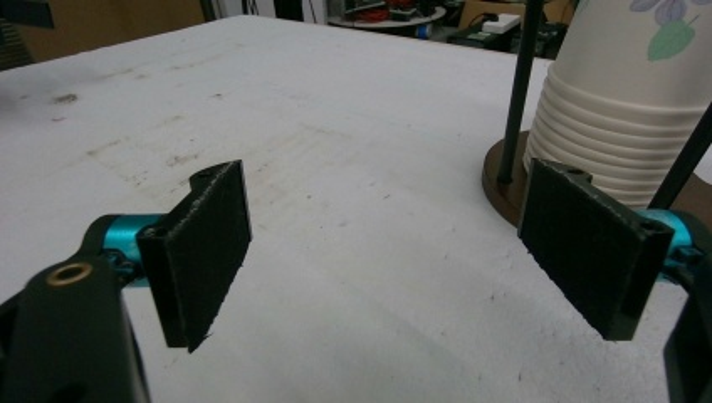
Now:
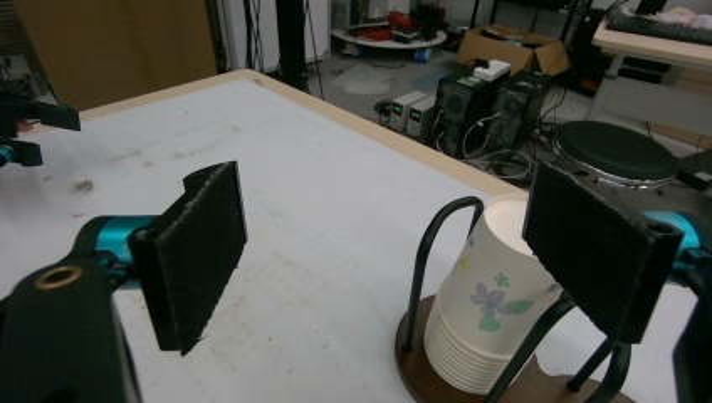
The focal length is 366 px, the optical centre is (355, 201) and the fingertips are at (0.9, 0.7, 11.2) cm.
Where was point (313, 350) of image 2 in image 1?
[371, 201]
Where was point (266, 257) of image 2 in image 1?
[291, 129]
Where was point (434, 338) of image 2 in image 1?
[551, 139]
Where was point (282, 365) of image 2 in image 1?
[332, 219]
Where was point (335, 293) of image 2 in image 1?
[386, 150]
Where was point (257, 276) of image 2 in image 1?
[283, 145]
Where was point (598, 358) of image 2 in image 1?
out of view
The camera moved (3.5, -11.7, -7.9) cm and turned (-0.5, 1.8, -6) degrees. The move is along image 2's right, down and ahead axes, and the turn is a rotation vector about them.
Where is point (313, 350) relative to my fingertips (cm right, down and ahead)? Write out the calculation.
Same point in image 1: (371, 201)
Lens distortion: small
With the camera's turn undone = (371, 201) rotated by (0.5, -1.8, 6) degrees = (360, 199)
Disparity in y = 199 - 350 = -151 px
Pixels from centre = 199 - 201 = -2 px
Depth = (focal length · move down - pixels from centre · move ahead) / disparity = (366 · (-11.7) - (-2) · (-7.9)) / (-151) = (-4282.2 - 15.8) / (-151) = -4298 / (-151) = 28.5 cm
Right of the camera = (x - centre x) · depth / focal length = (313 - 355) · 28.5 / 366 = -3.3 cm
Down from the camera = (y - centre y) · depth / focal length = (350 - 201) · 28.5 / 366 = 11.6 cm
Offset = (right, down, depth) - fingertips = (-3.3, 11.6, 28.5) - (0.9, 0.7, 11.2) = (-4.2, 10.9, 17.3) cm
If I closed now, would that point be between the fingertips? no
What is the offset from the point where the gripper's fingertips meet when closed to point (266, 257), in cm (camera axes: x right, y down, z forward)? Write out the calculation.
Same point in image 1: (291, 129)
Lens distortion: small
With the camera's turn undone = (291, 129) rotated by (0.5, -1.8, 6) degrees = (287, 118)
Disparity in y = 118 - 257 = -139 px
Pixels from centre = 118 - 201 = -83 px
Depth = (focal length · move down - pixels from centre · move ahead) / disparity = (366 · (-11.7) - (-83) · (-7.9)) / (-139) = (-4282.2 - 655.7) / (-139) = -4937.9 / (-139) = 35.5 cm
Right of the camera = (x - centre x) · depth / focal length = (266 - 355) · 35.5 / 366 = -8.6 cm
Down from the camera = (y - centre y) · depth / focal length = (257 - 201) · 35.5 / 366 = 5.4 cm
Offset = (right, down, depth) - fingertips = (-8.6, 5.4, 35.5) - (0.9, 0.7, 11.2) = (-9.5, 4.7, 24.3) cm
If I closed now, would that point be between the fingertips? no
